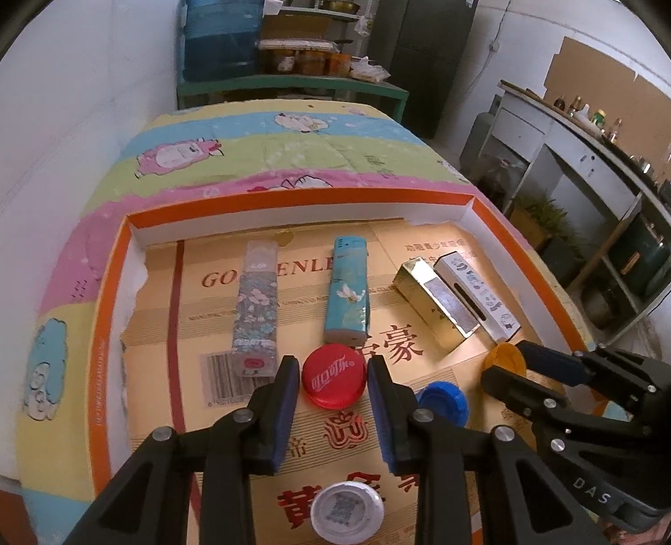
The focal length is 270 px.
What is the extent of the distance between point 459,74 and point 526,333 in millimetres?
2310

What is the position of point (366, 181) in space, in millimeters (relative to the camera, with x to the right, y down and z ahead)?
(32, -96, 276)

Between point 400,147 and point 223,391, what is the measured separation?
39.4 cm

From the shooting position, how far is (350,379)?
11.5cm

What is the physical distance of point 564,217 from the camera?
964 mm

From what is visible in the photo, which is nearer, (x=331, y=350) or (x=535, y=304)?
(x=331, y=350)

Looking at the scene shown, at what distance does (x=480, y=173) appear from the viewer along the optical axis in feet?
4.317

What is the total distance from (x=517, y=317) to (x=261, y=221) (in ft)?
0.690

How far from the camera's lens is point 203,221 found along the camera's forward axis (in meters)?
0.172

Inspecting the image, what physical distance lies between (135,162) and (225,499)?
37.5 cm

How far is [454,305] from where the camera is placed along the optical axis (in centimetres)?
14.9

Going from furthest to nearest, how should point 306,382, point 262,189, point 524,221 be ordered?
point 524,221 → point 262,189 → point 306,382

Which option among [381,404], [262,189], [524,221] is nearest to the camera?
[381,404]

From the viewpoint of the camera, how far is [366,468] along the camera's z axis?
0.330 feet

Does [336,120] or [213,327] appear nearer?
[213,327]

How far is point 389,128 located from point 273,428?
504 mm

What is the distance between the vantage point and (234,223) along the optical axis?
0.598ft

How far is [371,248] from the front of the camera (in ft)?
0.652

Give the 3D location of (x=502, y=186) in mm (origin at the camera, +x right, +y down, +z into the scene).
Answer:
(905, -483, 1235)

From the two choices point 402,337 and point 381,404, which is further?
point 402,337

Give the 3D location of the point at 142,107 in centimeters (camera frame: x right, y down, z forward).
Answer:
(-37.0, -33.0, 35.6)

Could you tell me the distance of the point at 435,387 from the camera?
0.119 m

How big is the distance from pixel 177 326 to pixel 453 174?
37.8 centimetres
